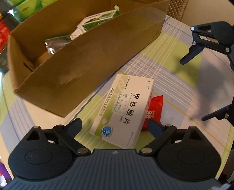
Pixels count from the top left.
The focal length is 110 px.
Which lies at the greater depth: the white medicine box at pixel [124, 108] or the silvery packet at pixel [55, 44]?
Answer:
The silvery packet.
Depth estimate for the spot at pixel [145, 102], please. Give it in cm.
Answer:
Roughly 15.0 cm.
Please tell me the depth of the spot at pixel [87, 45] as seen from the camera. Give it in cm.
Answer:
Roughly 11.5 cm.
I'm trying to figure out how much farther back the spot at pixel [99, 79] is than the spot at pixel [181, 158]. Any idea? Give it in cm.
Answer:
Roughly 15.0 cm.
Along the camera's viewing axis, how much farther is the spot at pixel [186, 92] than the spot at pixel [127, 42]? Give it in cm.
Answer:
Roughly 3.1 cm.
